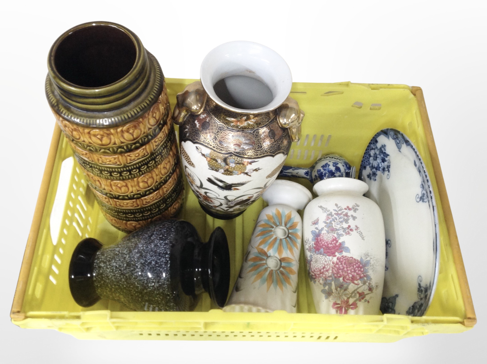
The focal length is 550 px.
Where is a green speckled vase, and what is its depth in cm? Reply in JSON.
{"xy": [152, 269], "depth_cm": 70.4}
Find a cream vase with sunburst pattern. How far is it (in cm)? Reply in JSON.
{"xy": [272, 254], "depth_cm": 79.8}
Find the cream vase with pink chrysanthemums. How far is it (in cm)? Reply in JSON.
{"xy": [345, 248], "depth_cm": 76.4}
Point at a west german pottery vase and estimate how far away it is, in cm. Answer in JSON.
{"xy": [117, 121], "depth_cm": 62.7}
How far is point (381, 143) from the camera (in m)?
0.872
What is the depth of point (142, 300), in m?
0.717
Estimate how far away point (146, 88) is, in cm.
64.3
